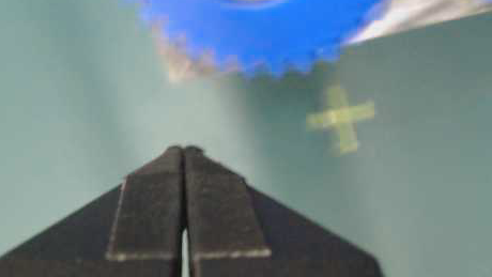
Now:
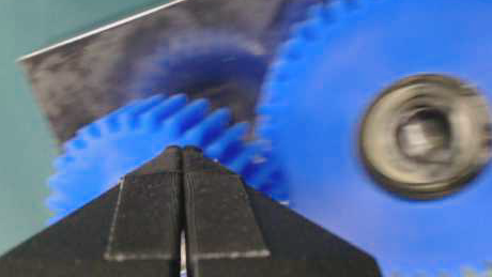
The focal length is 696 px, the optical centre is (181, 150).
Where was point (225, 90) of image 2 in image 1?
out of view
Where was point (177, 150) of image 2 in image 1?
on the gripper
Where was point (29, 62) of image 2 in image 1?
out of view
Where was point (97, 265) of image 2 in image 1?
on the gripper
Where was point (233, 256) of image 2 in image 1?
on the gripper
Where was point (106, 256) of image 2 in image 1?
on the gripper
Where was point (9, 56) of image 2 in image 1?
out of view
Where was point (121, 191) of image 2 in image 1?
on the gripper
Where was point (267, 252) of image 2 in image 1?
on the gripper
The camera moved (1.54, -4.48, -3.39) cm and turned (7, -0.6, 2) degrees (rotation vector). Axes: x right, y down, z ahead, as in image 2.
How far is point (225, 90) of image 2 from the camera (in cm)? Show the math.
Match in image 1: out of view, so can't triangulate
Estimated depth ≈ 20.4 cm
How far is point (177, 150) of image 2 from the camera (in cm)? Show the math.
Match in image 1: it moves with the camera, so can't triangulate
Estimated depth ≈ 15.0 cm
